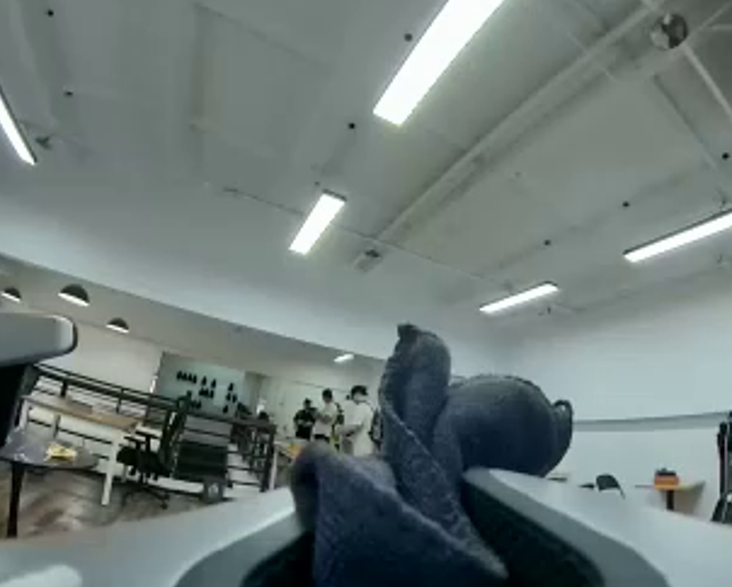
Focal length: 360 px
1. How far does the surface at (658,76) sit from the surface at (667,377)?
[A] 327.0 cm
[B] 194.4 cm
A
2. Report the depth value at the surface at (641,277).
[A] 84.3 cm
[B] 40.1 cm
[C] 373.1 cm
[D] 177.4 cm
C
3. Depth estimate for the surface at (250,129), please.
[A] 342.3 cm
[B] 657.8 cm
A
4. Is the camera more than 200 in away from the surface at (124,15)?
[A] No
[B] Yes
A
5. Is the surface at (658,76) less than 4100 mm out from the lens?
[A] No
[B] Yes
B
